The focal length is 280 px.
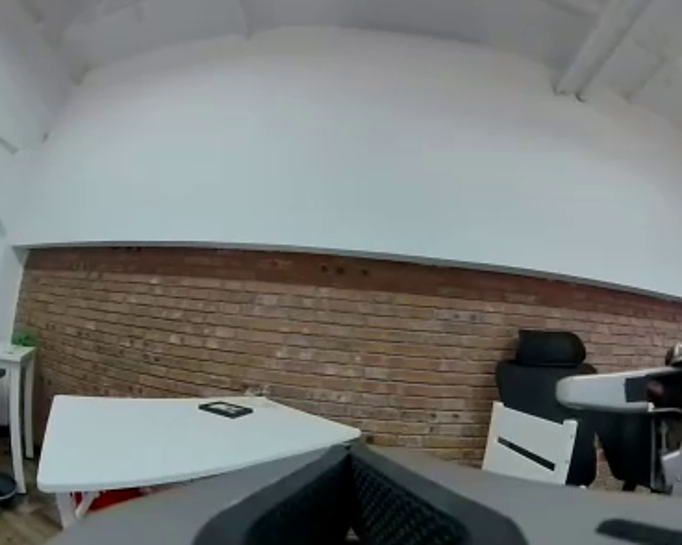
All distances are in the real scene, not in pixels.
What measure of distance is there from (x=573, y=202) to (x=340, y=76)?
1475 millimetres

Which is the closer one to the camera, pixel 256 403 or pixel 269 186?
pixel 256 403

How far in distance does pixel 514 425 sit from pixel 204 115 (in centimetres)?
206.7

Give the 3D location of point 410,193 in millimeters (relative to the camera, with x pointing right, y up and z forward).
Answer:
(320, 368, 1261)

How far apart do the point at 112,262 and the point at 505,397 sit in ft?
7.115

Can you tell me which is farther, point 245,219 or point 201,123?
point 201,123

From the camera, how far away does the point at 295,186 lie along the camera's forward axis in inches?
50.81

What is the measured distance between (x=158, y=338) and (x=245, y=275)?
57.3 cm

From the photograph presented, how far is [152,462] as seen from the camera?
40.1cm

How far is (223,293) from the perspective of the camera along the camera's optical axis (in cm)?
131.2

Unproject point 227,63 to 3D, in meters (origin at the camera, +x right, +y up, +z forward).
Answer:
(-0.745, 1.398, 1.573)

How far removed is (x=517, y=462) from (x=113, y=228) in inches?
81.23

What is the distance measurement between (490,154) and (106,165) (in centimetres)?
223.2

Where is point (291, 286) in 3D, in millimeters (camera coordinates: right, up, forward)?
(-233, -65, 1309)

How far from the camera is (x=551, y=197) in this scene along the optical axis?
1245mm

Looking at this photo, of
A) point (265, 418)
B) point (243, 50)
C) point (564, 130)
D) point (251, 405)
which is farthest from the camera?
point (243, 50)

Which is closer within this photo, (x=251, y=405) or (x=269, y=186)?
(x=251, y=405)

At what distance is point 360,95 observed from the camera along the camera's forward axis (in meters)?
1.432

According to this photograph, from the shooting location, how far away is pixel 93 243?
1303 mm

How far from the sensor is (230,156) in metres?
1.356

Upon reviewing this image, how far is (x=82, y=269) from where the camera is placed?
1399 millimetres

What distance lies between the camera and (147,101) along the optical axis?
5.043 ft

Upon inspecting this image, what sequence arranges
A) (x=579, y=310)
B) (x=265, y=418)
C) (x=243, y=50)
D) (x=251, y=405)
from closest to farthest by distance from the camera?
1. (x=265, y=418)
2. (x=251, y=405)
3. (x=579, y=310)
4. (x=243, y=50)
